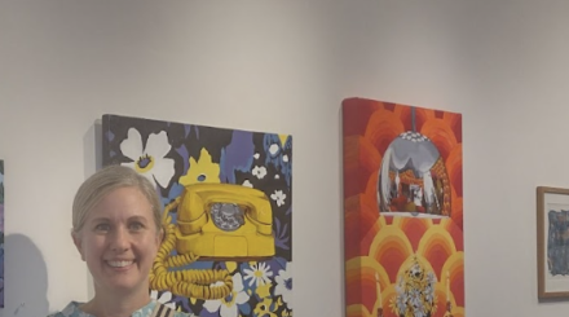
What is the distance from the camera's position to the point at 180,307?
206 cm

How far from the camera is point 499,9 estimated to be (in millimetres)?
3240

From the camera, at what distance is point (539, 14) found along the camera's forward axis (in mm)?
3438

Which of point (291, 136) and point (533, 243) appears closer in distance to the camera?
point (291, 136)

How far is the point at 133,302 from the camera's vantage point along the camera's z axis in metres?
1.71

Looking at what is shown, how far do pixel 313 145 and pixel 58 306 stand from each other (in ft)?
3.06

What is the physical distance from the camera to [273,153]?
2327mm

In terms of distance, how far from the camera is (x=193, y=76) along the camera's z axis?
2.21 meters

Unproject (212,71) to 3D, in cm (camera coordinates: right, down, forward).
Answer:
(-19, -22, 226)

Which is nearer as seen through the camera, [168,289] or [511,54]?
[168,289]

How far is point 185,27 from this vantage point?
2215 mm

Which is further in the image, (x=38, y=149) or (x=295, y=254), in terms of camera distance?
(x=295, y=254)

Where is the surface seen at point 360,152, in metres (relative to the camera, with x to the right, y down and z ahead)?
(0.21, -0.02, 2.58)

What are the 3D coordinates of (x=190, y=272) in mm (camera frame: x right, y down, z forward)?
(-225, 275, 2091)

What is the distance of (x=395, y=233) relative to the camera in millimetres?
2663

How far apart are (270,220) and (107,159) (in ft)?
1.70

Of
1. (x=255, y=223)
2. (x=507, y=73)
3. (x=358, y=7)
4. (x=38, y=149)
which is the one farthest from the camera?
(x=507, y=73)

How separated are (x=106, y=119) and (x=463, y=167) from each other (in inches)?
56.6

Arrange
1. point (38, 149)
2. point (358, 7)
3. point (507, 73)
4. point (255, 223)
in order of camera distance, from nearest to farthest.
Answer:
1. point (38, 149)
2. point (255, 223)
3. point (358, 7)
4. point (507, 73)

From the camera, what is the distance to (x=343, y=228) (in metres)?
2.57

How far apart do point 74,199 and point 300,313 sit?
2.77 feet

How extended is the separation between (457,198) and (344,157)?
49 cm

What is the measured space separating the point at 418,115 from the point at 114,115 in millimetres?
1139
